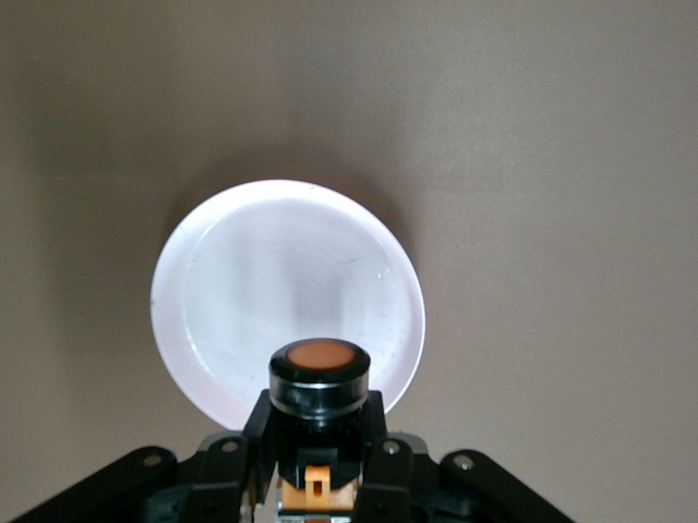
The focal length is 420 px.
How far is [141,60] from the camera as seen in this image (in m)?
0.270

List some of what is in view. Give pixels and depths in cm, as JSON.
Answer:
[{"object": "orange switch", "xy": [319, 393], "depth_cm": 13.3}]

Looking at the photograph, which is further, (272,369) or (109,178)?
(109,178)

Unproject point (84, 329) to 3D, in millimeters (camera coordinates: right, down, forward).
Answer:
(-203, 50, 318)

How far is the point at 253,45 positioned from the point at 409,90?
101 mm

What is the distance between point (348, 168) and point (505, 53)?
0.377ft

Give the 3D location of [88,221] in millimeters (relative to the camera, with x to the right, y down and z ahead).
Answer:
(-187, -30, 298)

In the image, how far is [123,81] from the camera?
10.80 inches

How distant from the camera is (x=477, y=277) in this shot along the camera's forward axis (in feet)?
0.914

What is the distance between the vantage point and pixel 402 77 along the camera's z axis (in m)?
0.257

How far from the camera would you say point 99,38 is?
27.0cm

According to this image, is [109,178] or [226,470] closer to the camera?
[226,470]

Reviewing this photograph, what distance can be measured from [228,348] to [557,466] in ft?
0.830

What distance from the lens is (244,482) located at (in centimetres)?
10.2

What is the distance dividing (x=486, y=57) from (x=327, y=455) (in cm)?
23.4

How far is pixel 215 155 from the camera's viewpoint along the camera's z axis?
279 millimetres

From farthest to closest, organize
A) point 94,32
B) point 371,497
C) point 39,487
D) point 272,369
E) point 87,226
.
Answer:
1. point 39,487
2. point 87,226
3. point 94,32
4. point 272,369
5. point 371,497

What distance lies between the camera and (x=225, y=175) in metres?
0.281
